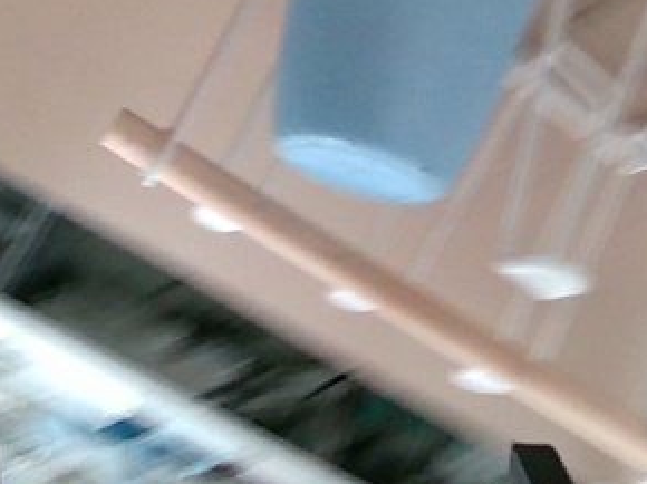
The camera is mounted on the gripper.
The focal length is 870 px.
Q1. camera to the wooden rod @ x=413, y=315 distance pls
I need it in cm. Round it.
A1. Depth: 29 centimetres.

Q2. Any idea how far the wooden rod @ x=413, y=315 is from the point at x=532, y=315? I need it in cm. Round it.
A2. About 43 centimetres apart.

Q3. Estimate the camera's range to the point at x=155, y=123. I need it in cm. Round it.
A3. It's roughly 67 centimetres from the lens.

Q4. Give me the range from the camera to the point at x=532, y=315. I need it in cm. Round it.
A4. It's about 70 centimetres away.

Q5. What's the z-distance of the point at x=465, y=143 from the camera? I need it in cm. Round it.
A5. 24 centimetres.

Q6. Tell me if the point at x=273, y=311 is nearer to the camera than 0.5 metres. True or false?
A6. false

